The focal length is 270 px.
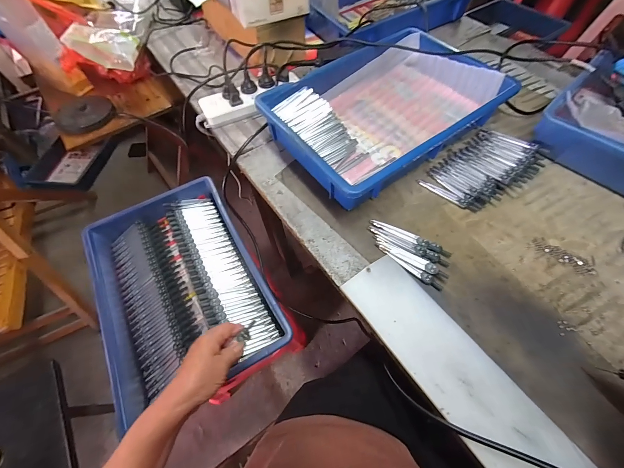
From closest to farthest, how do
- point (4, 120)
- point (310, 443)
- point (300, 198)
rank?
point (310, 443)
point (300, 198)
point (4, 120)

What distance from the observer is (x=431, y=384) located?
32.2 centimetres

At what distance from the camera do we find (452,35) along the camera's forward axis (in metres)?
0.73

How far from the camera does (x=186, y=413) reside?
10.93 inches

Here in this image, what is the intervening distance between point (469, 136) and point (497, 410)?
18.52 inches

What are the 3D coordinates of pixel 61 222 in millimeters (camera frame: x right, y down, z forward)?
(-1109, -50, 1175)

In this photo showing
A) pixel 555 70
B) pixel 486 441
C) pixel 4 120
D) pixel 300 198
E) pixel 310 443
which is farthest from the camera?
pixel 4 120

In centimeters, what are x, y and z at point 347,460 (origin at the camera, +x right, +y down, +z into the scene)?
(3.9, 25.0, 29.3)

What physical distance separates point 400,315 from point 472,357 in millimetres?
96

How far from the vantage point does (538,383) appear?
32.5 cm

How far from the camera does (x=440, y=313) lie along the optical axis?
36.4 cm

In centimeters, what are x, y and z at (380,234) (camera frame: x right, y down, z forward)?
(11.1, 0.0, 42.9)

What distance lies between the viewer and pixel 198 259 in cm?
55.8

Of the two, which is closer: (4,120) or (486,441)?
(486,441)

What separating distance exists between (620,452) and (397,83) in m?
0.68

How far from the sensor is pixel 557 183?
1.539ft

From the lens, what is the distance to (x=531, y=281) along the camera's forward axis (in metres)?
0.39

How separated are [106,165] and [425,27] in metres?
1.45

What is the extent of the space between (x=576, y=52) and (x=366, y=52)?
4.629 feet

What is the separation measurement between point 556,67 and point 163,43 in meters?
0.99

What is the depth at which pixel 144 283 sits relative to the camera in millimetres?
552

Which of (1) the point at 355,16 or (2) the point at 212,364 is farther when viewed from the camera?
(1) the point at 355,16

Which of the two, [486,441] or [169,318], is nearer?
[486,441]
